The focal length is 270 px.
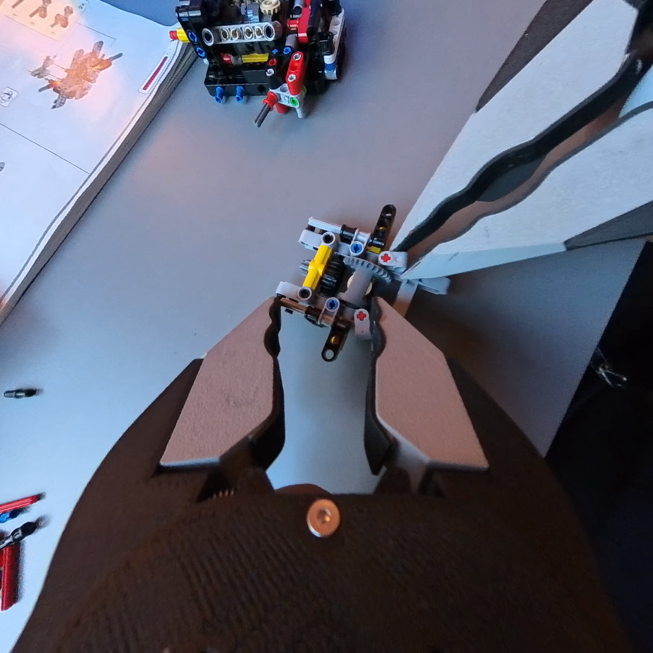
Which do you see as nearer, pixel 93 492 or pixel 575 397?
pixel 93 492

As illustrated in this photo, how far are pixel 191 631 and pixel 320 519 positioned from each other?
0.077 ft

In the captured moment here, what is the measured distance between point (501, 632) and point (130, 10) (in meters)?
0.409

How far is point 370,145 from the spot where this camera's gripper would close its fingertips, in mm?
114

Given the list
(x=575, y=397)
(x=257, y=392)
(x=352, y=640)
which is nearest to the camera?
(x=352, y=640)

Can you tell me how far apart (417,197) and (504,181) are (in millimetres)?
51

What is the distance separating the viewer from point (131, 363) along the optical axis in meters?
0.175

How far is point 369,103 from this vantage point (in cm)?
18.8

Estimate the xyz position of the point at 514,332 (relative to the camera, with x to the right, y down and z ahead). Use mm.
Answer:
(104, 3, 152)

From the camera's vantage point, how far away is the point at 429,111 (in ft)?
0.595

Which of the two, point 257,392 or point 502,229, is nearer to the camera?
point 257,392

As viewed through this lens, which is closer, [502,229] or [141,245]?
[502,229]

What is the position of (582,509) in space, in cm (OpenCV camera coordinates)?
(14.7, 10.6, 15.8)

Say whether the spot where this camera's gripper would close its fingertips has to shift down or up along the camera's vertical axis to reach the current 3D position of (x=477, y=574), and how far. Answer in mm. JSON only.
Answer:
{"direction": "down", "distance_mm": 54}

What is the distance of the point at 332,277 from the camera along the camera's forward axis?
14.5cm

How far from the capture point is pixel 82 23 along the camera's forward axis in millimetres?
227

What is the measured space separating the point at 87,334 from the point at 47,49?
249mm

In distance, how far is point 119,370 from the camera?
0.175m

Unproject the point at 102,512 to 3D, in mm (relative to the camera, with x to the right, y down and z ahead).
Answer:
(-44, 36, 54)

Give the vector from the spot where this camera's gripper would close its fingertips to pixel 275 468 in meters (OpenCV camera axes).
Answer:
(-0.028, 0.095, 0.002)

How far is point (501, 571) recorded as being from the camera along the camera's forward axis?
0.043 m

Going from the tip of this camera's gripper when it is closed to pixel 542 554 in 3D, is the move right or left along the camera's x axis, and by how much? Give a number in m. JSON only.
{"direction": "right", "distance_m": 0.039}

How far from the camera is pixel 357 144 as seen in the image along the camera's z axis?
0.603ft

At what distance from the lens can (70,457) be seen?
168 mm

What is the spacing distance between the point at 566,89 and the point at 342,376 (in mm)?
145

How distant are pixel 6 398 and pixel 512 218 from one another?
303mm

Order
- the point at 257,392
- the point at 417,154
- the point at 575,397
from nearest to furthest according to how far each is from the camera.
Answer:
1. the point at 257,392
2. the point at 417,154
3. the point at 575,397
